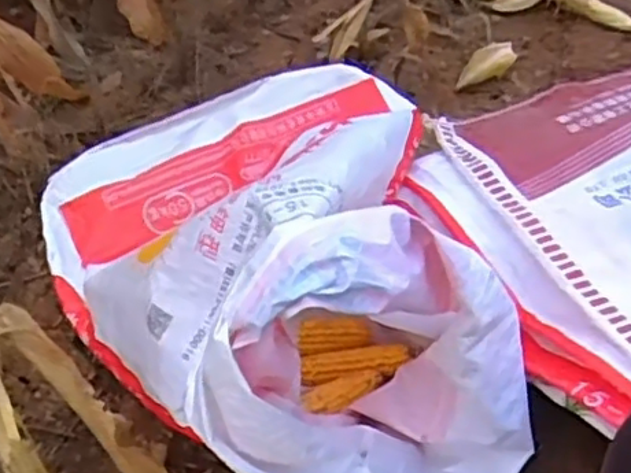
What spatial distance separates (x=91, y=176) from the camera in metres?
1.010

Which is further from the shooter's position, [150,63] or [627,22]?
[627,22]

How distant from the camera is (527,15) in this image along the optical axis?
75.97 inches

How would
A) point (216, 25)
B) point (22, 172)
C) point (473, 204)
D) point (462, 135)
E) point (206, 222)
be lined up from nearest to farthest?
point (206, 222), point (473, 204), point (462, 135), point (22, 172), point (216, 25)

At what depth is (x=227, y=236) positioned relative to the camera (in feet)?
2.390

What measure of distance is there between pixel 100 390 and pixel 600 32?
4.725 ft

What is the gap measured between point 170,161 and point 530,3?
131.7cm

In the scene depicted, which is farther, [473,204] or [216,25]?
[216,25]

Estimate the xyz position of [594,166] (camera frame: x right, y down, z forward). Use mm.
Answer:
(343, -86, 935)

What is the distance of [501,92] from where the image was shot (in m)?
1.677

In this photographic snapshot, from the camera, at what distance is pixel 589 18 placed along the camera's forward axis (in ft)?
6.159

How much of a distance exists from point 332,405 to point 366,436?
3.24 inches

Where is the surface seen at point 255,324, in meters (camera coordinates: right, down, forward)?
(-0.046, 0.068, 0.599)

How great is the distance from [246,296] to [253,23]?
4.163ft

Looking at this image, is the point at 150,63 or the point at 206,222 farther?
the point at 150,63

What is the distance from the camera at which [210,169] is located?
3.341 feet

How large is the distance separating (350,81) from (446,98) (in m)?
0.572

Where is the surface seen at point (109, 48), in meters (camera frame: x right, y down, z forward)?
(-0.424, -0.386, 1.594)

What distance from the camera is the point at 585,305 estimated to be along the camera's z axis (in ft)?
2.586

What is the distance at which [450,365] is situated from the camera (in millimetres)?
740

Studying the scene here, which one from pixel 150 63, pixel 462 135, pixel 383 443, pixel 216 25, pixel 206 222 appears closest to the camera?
pixel 206 222

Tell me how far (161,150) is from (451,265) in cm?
49.2

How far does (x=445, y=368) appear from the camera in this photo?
751 mm
